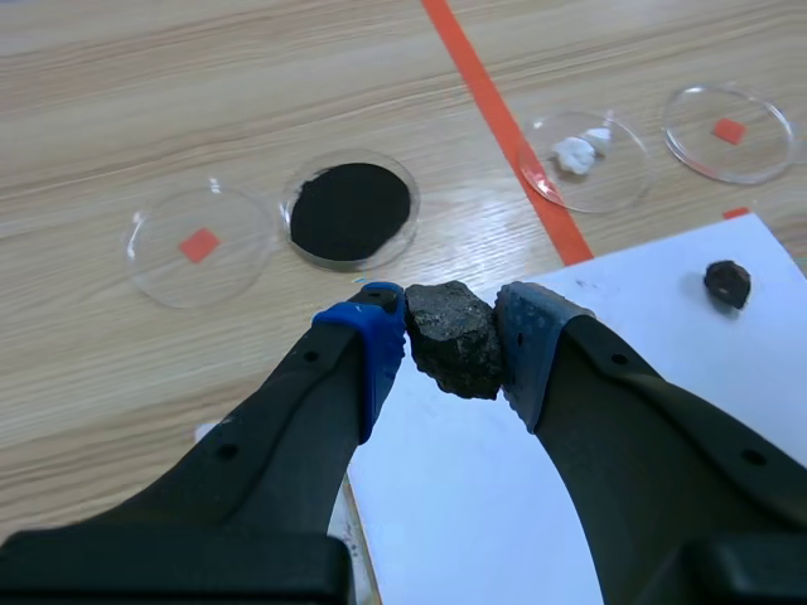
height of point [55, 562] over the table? Its height is 20.4 cm.
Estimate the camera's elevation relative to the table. The camera is at 26.0 cm.
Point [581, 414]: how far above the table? Its height is 15.3 cm.
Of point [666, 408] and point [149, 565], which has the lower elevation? It's point [666, 408].
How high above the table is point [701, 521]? Its height is 17.9 cm.
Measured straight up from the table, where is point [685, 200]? It's 0.0 cm up.
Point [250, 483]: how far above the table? Its height is 18.5 cm.
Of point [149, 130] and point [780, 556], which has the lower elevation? It's point [149, 130].
